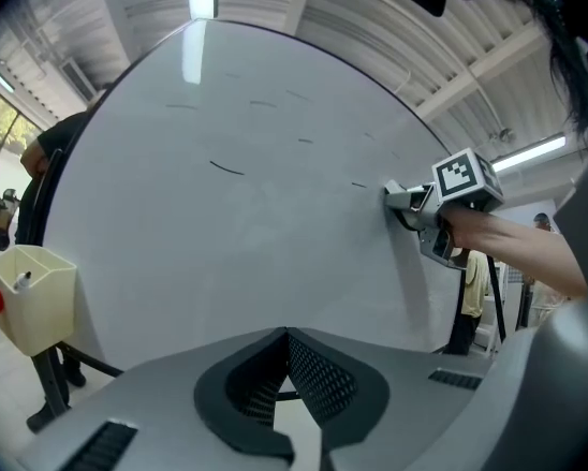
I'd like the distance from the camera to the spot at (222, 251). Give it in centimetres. 20.1cm.
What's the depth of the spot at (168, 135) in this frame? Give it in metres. 0.190m.
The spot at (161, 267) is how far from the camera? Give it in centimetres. 17.0cm.
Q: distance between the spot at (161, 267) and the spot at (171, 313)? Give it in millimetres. 62mm.
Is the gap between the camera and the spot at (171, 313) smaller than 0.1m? Nope.
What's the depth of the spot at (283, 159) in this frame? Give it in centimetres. 25.1cm.
